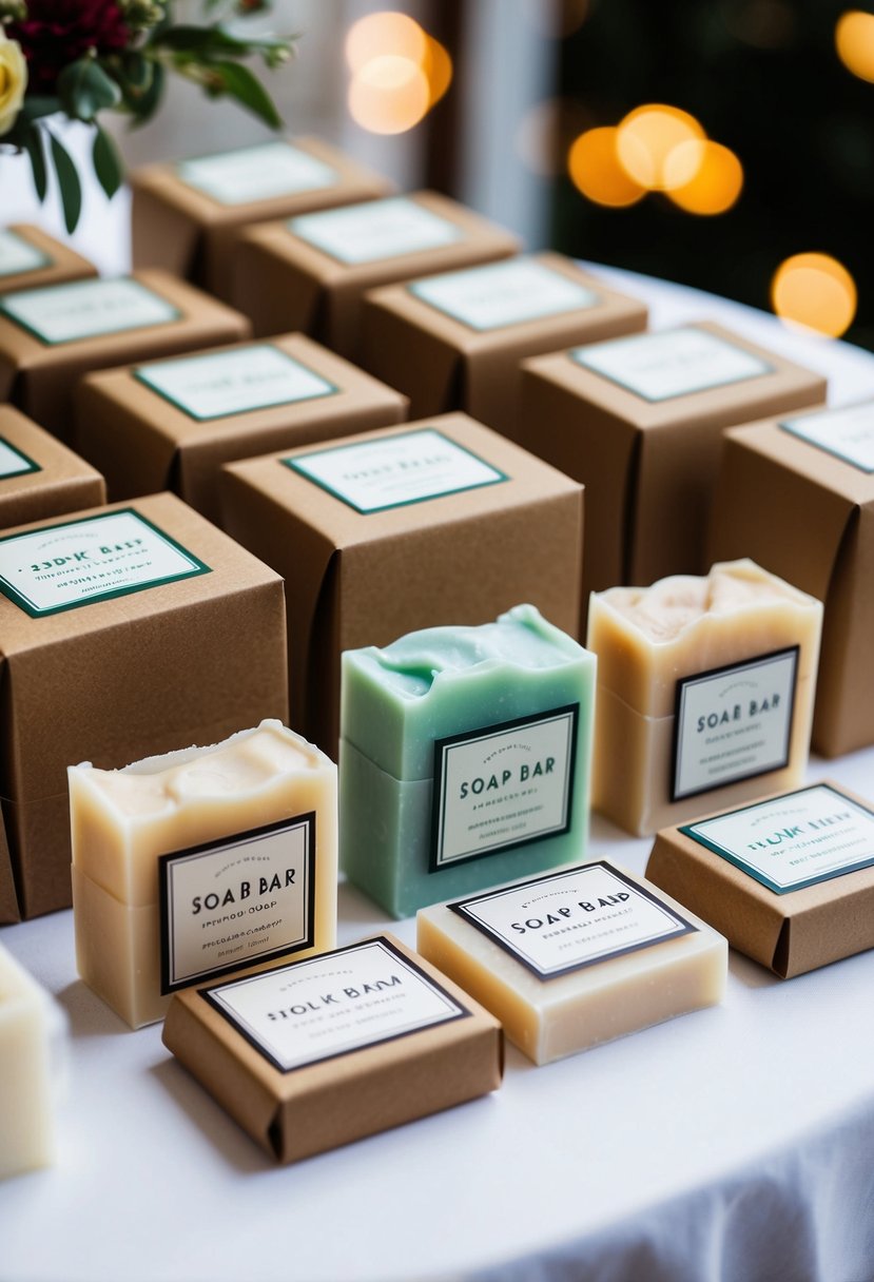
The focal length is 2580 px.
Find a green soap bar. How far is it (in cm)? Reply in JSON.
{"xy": [463, 759], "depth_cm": 75.1}
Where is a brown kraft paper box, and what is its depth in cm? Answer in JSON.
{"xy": [404, 542], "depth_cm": 79.0}
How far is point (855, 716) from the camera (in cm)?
85.2
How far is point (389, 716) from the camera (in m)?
0.742
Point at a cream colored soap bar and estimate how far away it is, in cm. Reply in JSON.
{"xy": [202, 865], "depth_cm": 70.0}
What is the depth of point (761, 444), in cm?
85.5
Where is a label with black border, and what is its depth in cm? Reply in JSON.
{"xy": [333, 1005], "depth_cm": 68.8}
